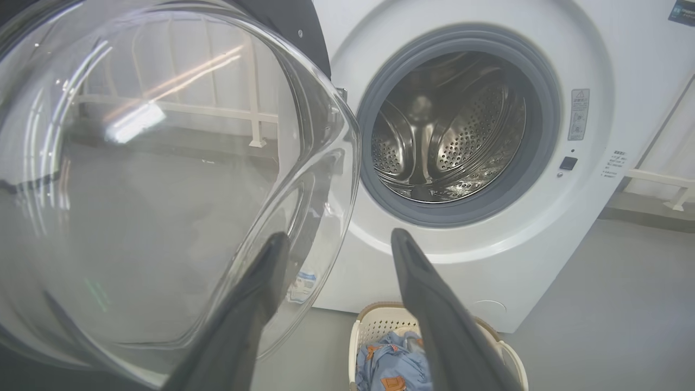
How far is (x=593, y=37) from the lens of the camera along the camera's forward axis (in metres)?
0.335

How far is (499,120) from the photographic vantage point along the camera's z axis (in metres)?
0.426

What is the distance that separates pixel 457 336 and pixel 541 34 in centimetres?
43.7

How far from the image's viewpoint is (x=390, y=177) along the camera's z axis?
49.6 centimetres

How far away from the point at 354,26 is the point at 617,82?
37.0 cm

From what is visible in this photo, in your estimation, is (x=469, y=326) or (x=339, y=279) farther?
(x=339, y=279)

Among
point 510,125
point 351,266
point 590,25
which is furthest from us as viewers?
point 351,266

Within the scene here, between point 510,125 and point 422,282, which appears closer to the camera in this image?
point 422,282

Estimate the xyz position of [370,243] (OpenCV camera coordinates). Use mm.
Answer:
(49, 108, 536)

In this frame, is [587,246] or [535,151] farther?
[587,246]

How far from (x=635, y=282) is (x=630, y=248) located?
0.246 m

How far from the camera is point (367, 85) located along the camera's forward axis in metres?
0.401

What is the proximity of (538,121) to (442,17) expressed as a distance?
0.710 ft

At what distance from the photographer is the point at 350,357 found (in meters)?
0.435

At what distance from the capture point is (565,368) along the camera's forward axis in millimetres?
590

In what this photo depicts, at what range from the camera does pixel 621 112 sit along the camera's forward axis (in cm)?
37.2

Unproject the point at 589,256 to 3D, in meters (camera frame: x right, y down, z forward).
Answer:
(0.906, 0.249, 0.967)

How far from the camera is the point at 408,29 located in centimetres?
35.9

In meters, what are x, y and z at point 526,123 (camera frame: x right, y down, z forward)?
(0.282, -0.103, 0.413)

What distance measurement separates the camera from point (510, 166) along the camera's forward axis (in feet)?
1.504

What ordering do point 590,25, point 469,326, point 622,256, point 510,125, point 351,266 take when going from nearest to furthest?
1. point 469,326
2. point 590,25
3. point 510,125
4. point 351,266
5. point 622,256

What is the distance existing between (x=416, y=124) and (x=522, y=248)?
317 millimetres

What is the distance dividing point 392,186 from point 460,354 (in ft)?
1.455
